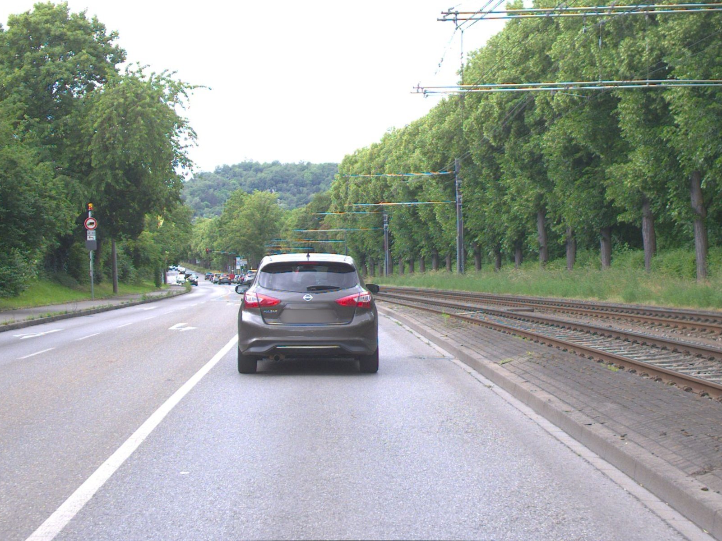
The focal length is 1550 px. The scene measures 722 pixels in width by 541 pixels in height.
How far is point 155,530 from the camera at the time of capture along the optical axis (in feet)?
27.7

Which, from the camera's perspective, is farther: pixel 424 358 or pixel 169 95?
pixel 169 95

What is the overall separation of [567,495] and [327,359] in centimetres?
993

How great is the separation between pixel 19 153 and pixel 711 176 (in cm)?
2325

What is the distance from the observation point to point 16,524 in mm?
8512

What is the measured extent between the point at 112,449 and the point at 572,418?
3954mm

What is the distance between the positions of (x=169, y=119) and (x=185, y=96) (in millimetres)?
3719

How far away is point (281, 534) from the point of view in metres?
8.19

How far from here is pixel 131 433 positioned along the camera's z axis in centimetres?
1259

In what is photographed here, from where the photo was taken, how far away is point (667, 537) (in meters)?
8.11

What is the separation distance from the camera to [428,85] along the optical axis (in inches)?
1556

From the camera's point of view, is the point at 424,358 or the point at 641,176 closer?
the point at 424,358

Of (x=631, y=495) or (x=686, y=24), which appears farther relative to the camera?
(x=686, y=24)

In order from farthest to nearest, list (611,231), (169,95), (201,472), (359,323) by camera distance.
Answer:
(169,95) → (611,231) → (359,323) → (201,472)

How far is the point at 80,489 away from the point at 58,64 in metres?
71.5

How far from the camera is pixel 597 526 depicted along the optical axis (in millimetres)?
8500

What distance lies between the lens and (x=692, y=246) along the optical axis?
205 feet

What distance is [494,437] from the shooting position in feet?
41.2

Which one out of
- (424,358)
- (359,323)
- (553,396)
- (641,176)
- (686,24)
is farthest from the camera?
(641,176)

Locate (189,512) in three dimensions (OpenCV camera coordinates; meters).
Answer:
(-1.00, 1.40, 8.98)

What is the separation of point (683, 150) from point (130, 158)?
34.4 m

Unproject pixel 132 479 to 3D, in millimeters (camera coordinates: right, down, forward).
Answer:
(-1487, 1352, 10077)

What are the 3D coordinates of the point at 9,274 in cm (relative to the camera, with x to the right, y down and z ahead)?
(-1275, 16, 5607)
